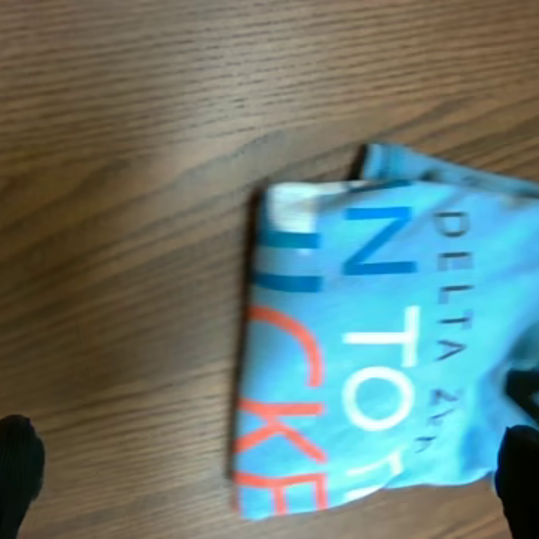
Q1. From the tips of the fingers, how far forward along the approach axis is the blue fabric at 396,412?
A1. 5.8 in

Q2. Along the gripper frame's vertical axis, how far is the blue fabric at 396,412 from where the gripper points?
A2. 5.0 in down

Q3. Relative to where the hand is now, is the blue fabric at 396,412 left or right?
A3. Right

